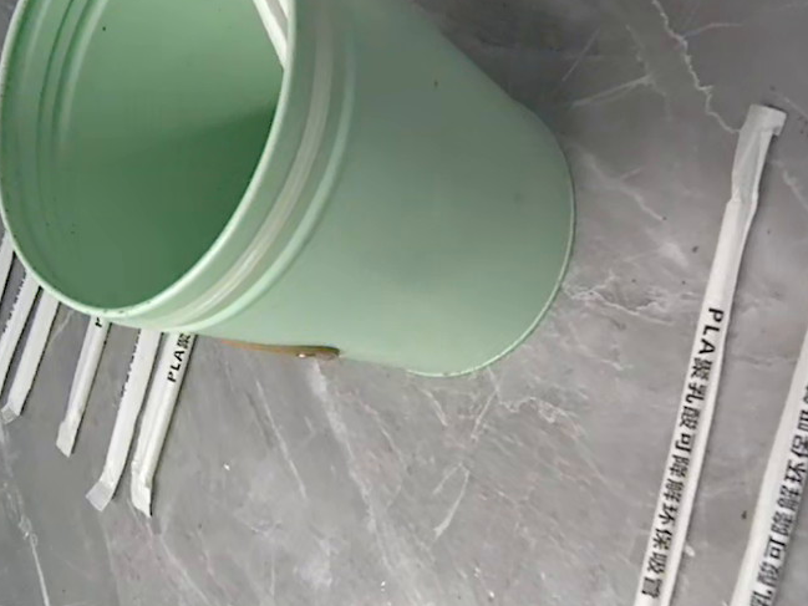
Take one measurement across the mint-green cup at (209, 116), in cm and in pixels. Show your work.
True span ≈ 18.2 cm
Edges: (13, 18), (556, 289)
Apparent span = √((556 - 13)² + (289 - 18)²) = 607 px
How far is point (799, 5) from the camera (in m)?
0.267
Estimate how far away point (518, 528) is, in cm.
30.2
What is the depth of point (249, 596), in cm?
36.4
